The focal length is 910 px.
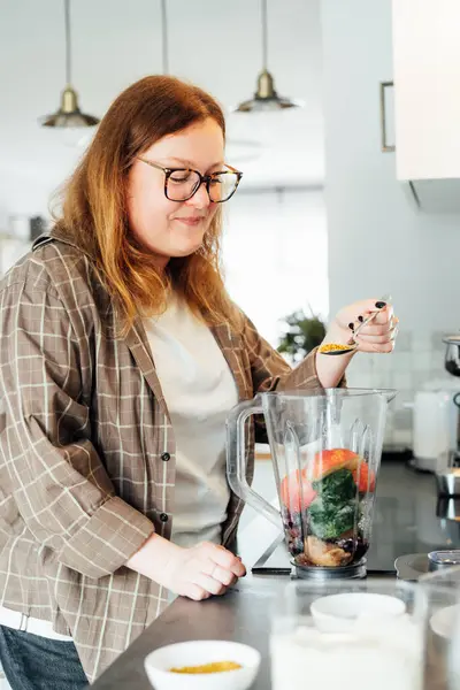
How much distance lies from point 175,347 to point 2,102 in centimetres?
468

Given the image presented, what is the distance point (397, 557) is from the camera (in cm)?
118

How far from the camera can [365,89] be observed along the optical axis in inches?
93.0

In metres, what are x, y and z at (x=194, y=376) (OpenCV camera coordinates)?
(-0.05, 0.04, 1.21)

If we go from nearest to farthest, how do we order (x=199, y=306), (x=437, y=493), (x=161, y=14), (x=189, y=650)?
(x=189, y=650) → (x=199, y=306) → (x=437, y=493) → (x=161, y=14)

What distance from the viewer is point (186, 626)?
2.73 feet

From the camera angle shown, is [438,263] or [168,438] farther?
[438,263]

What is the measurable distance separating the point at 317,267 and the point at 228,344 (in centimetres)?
790

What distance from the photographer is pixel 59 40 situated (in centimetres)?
425

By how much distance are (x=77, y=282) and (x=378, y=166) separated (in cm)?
145

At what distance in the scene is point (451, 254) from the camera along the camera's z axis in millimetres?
2373

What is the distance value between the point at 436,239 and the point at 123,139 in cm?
139

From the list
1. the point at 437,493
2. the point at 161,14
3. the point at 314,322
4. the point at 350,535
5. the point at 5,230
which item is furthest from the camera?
the point at 5,230

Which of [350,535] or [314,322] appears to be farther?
[314,322]

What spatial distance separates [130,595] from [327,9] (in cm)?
179

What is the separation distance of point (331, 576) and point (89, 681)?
1.08 feet

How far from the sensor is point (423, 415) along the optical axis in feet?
7.27

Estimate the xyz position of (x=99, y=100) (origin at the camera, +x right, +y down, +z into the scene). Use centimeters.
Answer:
(-79, -148, 549)

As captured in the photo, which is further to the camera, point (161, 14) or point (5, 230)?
point (5, 230)

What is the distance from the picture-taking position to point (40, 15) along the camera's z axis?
3.88 meters

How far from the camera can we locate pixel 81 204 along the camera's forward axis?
122cm

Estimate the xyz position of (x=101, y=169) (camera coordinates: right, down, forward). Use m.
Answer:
(-0.16, -0.22, 1.17)

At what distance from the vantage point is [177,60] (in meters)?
4.57
